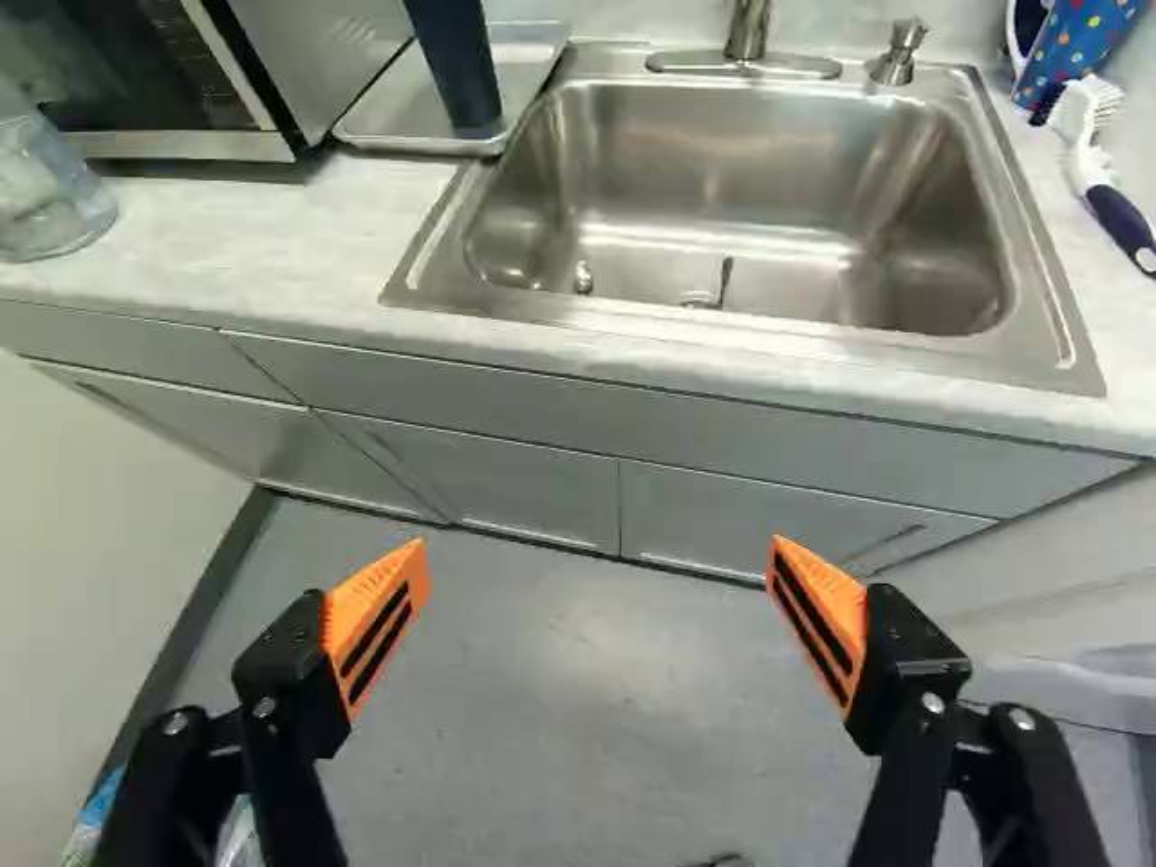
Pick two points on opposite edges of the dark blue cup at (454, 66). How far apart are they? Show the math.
True span ≈ 7.3 cm
Edge pixels: (432, 71), (492, 58)
Span in pixels = sqrt((492 - 432)^2 + (71 - 58)^2) = 61 px
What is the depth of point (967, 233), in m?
0.467
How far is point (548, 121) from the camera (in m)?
0.605
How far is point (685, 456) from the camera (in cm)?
50.9
